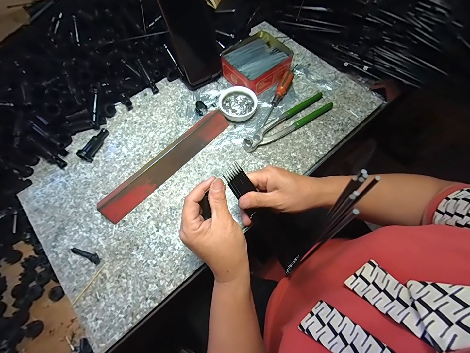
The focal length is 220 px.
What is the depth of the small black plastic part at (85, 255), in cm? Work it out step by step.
Opposite edges: (72, 247), (100, 262)
True size across the view ~ 4.6 cm
Size in pixels = sqrt((100 - 72)**2 + (262 - 247)**2) = 32 px
Distance = focal length * true size / size in pixels = 220 * 4.6 / 32 = 31.6 cm
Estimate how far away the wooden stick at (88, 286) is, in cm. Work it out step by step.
Opposite edges: (105, 263), (73, 304)
True size across the view ~ 7.3 cm
Size in pixels = sqrt((105 - 73)**2 + (304 - 263)**2) = 52 px
Distance = focal length * true size / size in pixels = 220 * 7.3 / 52 = 30.9 cm
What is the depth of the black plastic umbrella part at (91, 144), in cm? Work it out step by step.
Opposite edges: (81, 159), (109, 132)
True size across the view ~ 6.8 cm
Size in pixels = sqrt((109 - 81)**2 + (159 - 132)**2) = 39 px
Distance = focal length * true size / size in pixels = 220 * 6.8 / 39 = 38.4 cm
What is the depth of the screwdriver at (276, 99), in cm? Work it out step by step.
Opposite edges: (292, 72), (261, 126)
True size across the view ~ 12.3 cm
Size in pixels = sqrt((292 - 261)**2 + (126 - 72)**2) = 62 px
Distance = focal length * true size / size in pixels = 220 * 12.3 / 62 = 43.6 cm
